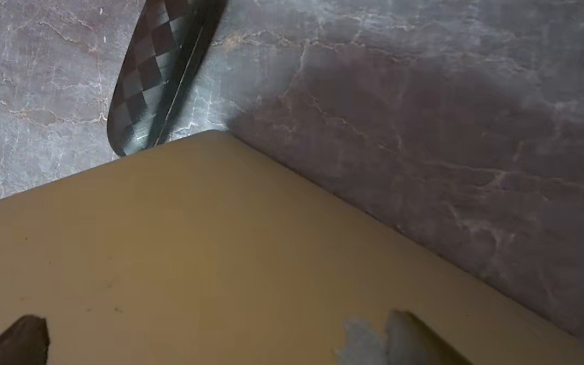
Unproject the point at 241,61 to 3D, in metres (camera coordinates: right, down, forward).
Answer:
(-0.041, -0.091, 0.281)

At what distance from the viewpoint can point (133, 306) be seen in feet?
0.420

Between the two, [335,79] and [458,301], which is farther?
[335,79]

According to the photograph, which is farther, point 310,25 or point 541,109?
point 310,25

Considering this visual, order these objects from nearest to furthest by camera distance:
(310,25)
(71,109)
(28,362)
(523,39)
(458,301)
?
(28,362) < (458,301) < (523,39) < (310,25) < (71,109)

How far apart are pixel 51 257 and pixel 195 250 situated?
0.060m

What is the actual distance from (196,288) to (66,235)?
6.0 centimetres

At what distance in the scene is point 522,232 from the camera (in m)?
0.242

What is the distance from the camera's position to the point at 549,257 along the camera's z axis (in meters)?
0.240

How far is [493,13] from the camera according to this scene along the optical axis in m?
0.237

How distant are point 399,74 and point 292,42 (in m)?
0.077

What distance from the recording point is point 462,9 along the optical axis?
0.240 m

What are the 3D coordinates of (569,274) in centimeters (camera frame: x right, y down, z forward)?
(14.2, 4.3, 23.9)

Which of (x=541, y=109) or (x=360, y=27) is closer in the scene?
(x=541, y=109)

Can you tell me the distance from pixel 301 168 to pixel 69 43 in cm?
27.9

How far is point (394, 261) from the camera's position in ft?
0.724

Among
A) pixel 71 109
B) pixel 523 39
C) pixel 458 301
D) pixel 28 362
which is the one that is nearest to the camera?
pixel 28 362

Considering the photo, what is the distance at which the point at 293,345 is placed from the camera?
14.8 centimetres

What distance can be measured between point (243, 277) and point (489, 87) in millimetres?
182

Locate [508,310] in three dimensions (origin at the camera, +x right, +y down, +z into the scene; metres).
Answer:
(0.107, 0.059, 0.227)

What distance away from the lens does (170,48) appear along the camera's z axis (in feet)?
0.837

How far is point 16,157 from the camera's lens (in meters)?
0.362

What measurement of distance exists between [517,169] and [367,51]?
0.107 metres
